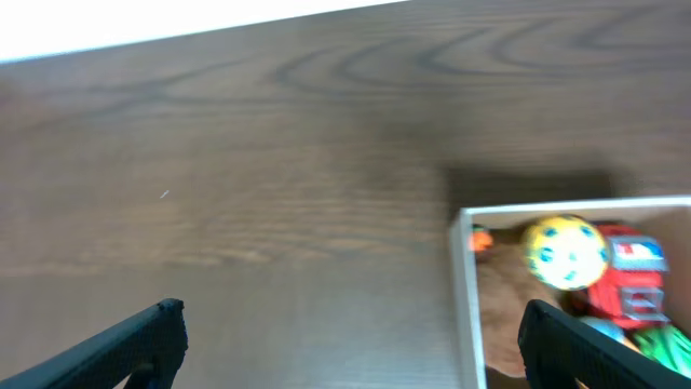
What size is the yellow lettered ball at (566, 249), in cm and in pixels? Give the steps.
Actual size ≈ 6.2 cm
Endpoints: (561, 215), (572, 289)
Apparent size = √((572 − 561)² + (289 − 215)²) = 75 px
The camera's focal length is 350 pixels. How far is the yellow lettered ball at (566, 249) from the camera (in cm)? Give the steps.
Depth = focal length × actual size ÷ apparent size = 350 × 6.2 ÷ 75 = 28.9 cm
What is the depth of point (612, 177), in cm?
38.5
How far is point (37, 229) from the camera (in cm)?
46.8
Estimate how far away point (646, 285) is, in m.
0.290
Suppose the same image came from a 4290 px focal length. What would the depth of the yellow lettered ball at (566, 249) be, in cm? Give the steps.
Depth = focal length × actual size ÷ apparent size = 4290 × 6.2 ÷ 75 = 354.6 cm
